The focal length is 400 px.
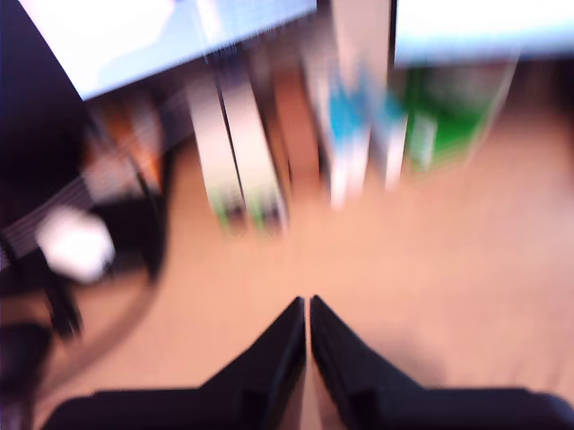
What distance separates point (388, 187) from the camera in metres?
0.54

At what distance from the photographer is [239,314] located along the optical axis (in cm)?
42.3

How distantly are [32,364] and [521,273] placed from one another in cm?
49.3

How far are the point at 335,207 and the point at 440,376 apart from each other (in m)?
0.24

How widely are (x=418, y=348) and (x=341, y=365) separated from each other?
31.6 centimetres

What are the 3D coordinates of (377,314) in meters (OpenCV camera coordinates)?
(0.080, 0.092, 0.404)

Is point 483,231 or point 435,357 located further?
point 483,231

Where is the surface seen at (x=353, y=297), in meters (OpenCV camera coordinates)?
(0.059, 0.078, 0.422)

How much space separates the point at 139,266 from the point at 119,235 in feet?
0.17

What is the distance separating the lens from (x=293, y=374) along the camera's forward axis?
0.10 m

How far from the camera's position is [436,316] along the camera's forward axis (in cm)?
39.5

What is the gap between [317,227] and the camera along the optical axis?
500 mm

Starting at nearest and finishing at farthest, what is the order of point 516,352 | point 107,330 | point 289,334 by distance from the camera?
point 289,334
point 516,352
point 107,330

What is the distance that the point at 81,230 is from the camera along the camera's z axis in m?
0.48

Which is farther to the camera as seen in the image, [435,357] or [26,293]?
[26,293]

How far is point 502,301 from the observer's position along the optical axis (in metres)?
0.40

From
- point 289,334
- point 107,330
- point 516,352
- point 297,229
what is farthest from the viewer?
point 297,229

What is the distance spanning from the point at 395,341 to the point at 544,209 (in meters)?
0.25

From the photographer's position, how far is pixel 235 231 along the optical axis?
514mm

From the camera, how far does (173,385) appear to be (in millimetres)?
376

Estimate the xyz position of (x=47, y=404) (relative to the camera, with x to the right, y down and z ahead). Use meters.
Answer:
(-0.232, 0.169, 0.377)

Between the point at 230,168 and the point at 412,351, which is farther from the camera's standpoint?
the point at 230,168

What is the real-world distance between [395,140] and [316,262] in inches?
7.06
